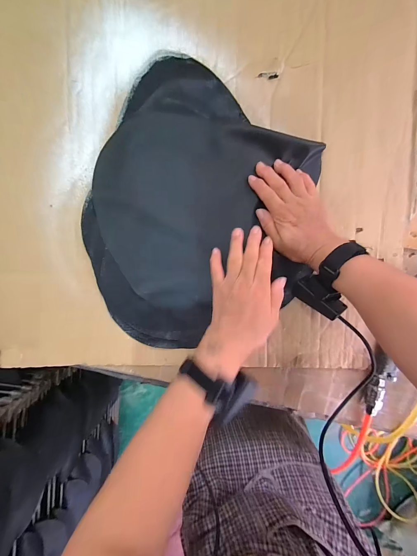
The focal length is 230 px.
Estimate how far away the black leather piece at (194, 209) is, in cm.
35.7
